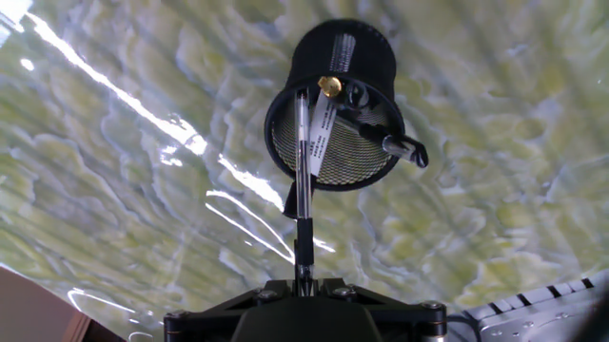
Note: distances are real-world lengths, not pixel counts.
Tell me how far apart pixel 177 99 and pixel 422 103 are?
0.214m

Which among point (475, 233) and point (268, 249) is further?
point (268, 249)

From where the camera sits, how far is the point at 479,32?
32.2cm

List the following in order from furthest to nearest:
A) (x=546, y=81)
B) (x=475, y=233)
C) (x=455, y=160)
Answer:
(x=475, y=233) → (x=455, y=160) → (x=546, y=81)

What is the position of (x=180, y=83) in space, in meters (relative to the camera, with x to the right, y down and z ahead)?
(-0.110, -0.081, 0.370)

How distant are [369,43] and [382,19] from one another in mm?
35

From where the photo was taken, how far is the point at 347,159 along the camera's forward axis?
317 mm

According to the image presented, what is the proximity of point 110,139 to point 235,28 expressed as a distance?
18.0 centimetres

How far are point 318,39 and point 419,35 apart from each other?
8.2cm

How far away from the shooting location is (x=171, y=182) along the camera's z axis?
46.0 cm

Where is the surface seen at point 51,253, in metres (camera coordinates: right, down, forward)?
(-0.340, 0.101, 0.572)

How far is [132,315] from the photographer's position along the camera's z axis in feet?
2.234

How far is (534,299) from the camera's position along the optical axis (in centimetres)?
58.3

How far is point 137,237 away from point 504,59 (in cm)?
44.8

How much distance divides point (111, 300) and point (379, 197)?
45.3cm

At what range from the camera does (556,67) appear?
338 mm

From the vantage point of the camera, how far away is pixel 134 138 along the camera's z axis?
1.371ft

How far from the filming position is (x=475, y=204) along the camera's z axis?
1.493 ft

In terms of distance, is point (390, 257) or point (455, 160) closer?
point (455, 160)

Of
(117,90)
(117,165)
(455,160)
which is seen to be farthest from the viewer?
(117,165)

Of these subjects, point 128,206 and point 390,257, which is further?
point 390,257

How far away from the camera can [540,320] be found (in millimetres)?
597

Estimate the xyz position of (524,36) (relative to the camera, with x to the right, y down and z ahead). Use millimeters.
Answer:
(161, -105, 322)
